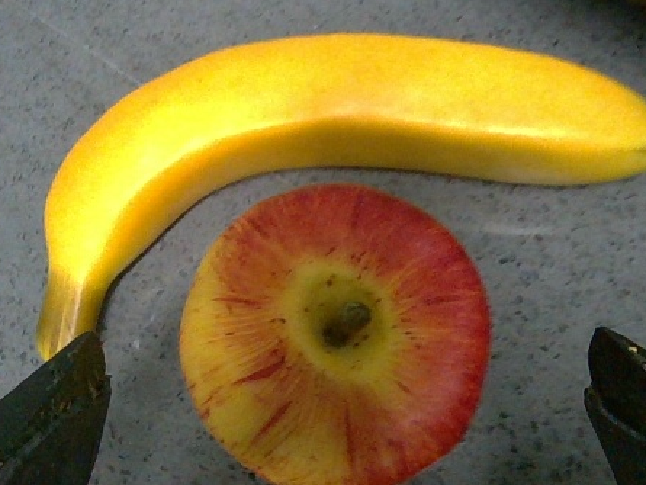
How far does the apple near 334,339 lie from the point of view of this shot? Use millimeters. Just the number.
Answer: 117
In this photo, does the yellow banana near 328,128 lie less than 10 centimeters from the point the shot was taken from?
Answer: Nope.
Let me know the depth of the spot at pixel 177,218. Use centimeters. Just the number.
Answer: 19.4
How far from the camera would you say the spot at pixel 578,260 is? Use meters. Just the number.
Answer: 0.178
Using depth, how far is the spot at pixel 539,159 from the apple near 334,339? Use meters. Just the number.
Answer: 0.088
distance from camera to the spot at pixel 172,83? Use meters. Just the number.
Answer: 0.173
